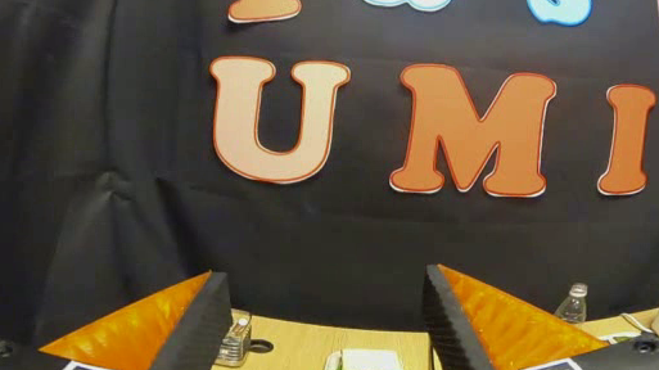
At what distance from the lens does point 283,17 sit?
2.950ft

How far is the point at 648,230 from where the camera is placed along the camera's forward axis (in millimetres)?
857

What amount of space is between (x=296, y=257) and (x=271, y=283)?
98 millimetres

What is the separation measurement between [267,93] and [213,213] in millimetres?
352

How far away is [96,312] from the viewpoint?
0.850 m

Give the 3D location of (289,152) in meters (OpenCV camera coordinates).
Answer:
(-0.090, -0.083, 0.929)

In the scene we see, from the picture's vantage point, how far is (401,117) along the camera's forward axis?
895 millimetres

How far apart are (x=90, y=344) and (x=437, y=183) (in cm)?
86.0

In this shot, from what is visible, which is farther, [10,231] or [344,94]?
[344,94]

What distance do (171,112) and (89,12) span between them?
0.354 m

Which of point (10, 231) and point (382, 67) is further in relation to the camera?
point (382, 67)

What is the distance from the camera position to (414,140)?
2.937 feet

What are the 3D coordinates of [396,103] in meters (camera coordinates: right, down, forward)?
(0.151, -0.204, 0.893)

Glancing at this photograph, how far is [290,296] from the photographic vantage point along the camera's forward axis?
955 millimetres

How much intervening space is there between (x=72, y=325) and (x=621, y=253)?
4.343 ft

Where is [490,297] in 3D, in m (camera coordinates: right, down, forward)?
(0.052, 0.045, 0.126)

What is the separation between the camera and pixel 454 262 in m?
0.906

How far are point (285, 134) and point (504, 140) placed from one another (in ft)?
1.643

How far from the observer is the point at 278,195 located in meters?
0.937

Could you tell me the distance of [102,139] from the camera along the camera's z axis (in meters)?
0.900
